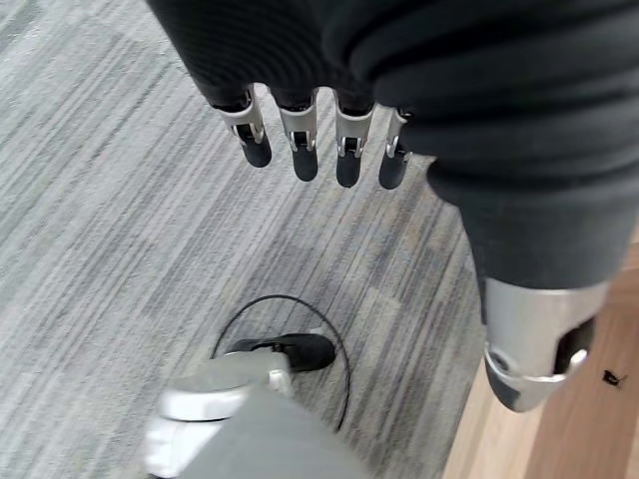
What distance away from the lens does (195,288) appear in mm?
555

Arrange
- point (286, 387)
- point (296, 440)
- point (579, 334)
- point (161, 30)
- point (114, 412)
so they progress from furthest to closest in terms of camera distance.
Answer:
point (161, 30), point (114, 412), point (286, 387), point (296, 440), point (579, 334)

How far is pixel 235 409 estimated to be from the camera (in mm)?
233

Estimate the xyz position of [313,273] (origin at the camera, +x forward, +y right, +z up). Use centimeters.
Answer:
(59.9, -2.6, -3.3)

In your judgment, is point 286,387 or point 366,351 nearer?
point 286,387

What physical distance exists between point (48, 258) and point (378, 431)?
2.091 feet

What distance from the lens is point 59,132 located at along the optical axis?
1.845ft

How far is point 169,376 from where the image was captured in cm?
51.9

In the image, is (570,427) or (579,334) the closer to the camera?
(579,334)

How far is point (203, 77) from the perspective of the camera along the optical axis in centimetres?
8.7

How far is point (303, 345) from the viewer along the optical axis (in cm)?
53.3

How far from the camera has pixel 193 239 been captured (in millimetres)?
571

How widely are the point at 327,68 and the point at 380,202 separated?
59.9 cm

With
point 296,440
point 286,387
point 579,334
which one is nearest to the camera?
point 579,334

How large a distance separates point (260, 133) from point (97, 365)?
53.7cm

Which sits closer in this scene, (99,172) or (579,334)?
(579,334)

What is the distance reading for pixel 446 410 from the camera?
59.5 centimetres

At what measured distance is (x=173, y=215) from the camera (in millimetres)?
573

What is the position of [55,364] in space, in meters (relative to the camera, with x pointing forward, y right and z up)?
(0.491, -0.425, -0.170)

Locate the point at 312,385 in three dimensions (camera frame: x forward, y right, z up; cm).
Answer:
(55.8, -2.6, -23.1)

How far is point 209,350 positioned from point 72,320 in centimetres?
21.9

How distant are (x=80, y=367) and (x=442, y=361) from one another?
24.69 inches
